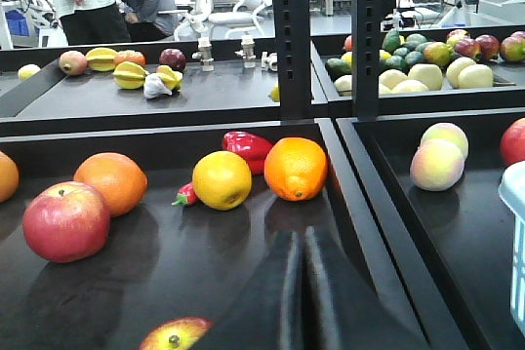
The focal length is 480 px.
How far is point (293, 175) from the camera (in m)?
0.674
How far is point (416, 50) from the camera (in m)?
1.437
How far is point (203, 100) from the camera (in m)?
1.199
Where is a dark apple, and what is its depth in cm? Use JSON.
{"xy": [65, 222], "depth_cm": 55.9}
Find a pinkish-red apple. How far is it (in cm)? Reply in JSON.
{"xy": [168, 341], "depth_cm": 36.6}
